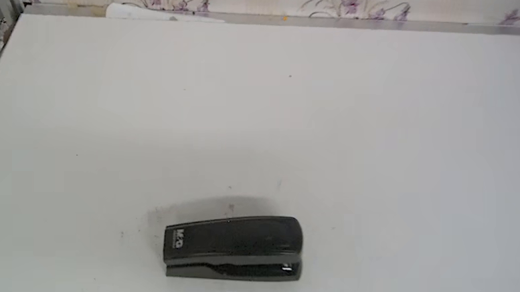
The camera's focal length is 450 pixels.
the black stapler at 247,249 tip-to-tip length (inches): 3.8
